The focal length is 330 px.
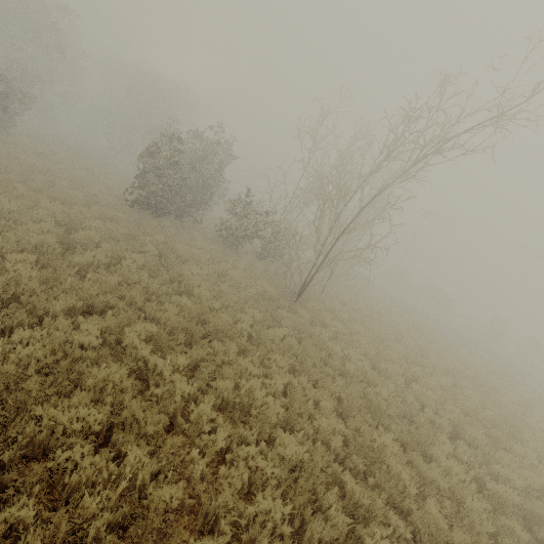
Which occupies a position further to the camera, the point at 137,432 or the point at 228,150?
the point at 228,150

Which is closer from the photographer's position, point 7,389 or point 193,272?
point 7,389

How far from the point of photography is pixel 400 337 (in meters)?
17.8

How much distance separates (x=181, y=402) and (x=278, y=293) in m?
8.88

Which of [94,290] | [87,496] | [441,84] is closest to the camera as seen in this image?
[87,496]

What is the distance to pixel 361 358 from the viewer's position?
12.0 metres

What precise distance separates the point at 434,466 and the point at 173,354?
5955 millimetres

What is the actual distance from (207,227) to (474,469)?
768 inches

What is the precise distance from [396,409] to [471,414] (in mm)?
3960

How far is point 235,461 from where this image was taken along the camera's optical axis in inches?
210

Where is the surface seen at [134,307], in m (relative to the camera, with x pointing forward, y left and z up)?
(8.12, 3.36, -0.86)

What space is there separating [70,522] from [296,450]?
315cm

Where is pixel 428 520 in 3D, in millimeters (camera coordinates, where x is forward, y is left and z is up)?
(5274, -2392, -3771)

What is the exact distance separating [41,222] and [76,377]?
269 inches

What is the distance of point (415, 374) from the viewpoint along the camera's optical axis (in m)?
12.6

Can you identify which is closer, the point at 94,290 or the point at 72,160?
the point at 94,290

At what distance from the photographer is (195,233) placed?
1856 centimetres

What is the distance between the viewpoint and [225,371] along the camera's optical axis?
692 cm

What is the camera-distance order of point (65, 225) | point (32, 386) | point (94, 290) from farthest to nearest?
point (65, 225)
point (94, 290)
point (32, 386)

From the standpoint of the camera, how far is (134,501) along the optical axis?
12.4ft

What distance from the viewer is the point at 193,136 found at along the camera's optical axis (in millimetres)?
25321

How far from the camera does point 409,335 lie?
1923 cm

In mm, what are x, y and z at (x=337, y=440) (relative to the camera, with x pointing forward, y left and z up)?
(6614, -1279, -3240)
